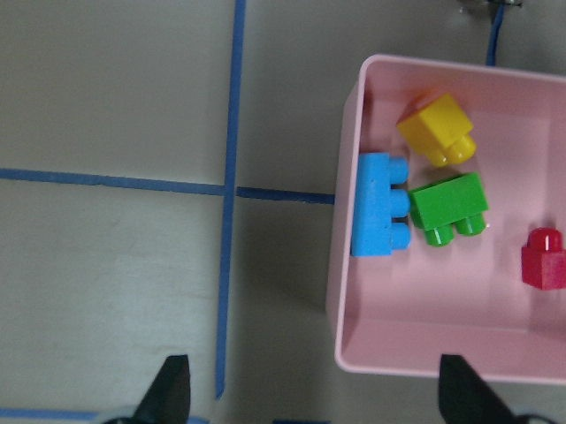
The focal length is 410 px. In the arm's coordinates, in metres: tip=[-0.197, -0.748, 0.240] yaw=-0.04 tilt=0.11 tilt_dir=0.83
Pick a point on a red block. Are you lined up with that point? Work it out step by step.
Red block: at (543, 255)
Spot straight below the gripper: (281, 264)
Gap right in the picture: about 0.248 m
Gap up in the picture: about 0.006 m
Picture right, in the arm's axes = (cos(yaw), sin(yaw)) = (cos(-0.04), sin(-0.04)) = (0.999, -0.040)
Picture up, in the arm's axes = (-sin(yaw), cos(yaw)) = (0.040, 0.999)
Move = gap right * picture right + gap up * picture up = 0.248 * (0.999, -0.040) + 0.006 * (0.040, 0.999) = (0.248, -0.004) m
Goal = tip + move = (-0.197, -0.748) + (0.248, -0.004) = (0.051, -0.752) m
Length of the move = sqrt(0.248^2 + (-0.004)^2) = 0.248 m
Lined up (within 0.02 m)? 0.248 >= 0.02, so no
